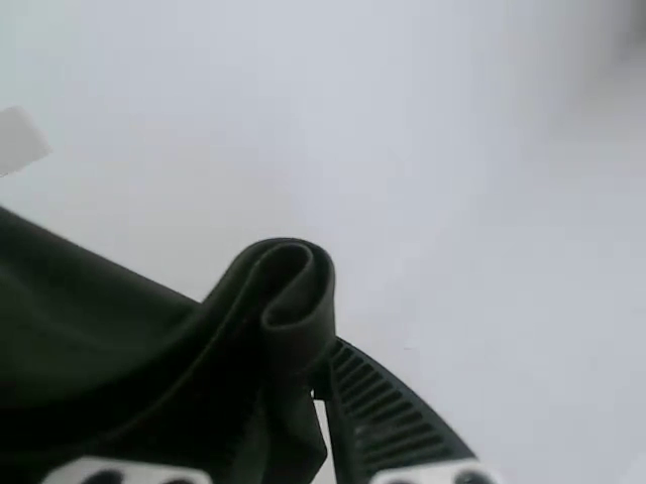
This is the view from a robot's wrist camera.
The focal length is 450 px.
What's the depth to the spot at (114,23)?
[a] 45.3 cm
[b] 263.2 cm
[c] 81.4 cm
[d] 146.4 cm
[a] 45.3 cm

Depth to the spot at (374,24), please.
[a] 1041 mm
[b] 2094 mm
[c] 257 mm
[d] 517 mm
[d] 517 mm

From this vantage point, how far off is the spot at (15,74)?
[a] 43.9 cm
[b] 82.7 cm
[a] 43.9 cm

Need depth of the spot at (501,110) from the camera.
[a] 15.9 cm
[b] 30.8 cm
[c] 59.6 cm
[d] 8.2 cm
[c] 59.6 cm

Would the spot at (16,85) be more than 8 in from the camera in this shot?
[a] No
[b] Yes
[b] Yes

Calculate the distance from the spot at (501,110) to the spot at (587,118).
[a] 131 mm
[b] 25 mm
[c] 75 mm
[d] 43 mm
[a] 131 mm

